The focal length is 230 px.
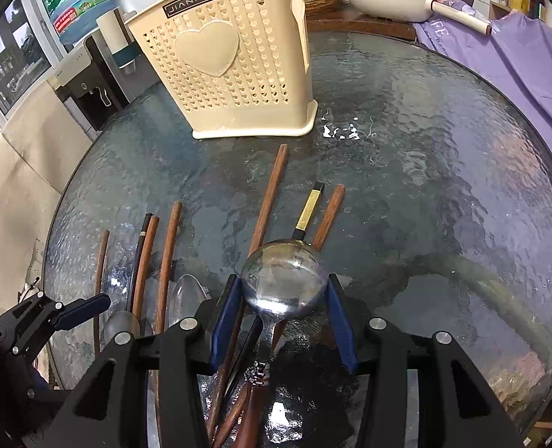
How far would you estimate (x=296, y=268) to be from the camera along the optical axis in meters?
0.114

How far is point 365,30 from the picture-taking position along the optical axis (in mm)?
432

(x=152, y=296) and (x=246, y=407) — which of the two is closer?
(x=246, y=407)

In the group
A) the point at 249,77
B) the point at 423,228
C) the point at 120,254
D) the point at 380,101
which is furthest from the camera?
the point at 380,101

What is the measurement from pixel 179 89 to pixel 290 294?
0.651 feet

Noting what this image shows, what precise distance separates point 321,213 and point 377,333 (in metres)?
0.100

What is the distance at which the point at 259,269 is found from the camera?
116 millimetres

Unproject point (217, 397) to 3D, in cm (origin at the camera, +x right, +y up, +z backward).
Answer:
(-3.6, -10.4, -10.7)

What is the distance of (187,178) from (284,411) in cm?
20.5

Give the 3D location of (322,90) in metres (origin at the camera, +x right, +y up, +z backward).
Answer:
(0.054, 0.159, -0.238)

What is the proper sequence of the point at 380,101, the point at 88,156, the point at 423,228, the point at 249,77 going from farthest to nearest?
1. the point at 88,156
2. the point at 380,101
3. the point at 249,77
4. the point at 423,228

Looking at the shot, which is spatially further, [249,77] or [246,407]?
[249,77]

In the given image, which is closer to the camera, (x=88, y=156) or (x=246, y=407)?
(x=246, y=407)

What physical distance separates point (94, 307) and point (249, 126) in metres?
0.212

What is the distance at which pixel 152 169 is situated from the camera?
0.230 m

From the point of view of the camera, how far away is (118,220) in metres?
0.204

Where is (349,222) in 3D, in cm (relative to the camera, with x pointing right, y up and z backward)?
(5.0, 0.1, -15.1)

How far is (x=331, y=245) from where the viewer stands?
14.6 cm

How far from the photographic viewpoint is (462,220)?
131 mm

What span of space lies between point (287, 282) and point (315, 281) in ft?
0.045

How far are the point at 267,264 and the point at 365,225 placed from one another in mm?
74

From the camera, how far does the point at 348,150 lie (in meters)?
0.183

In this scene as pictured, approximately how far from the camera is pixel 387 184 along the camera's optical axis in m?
0.159
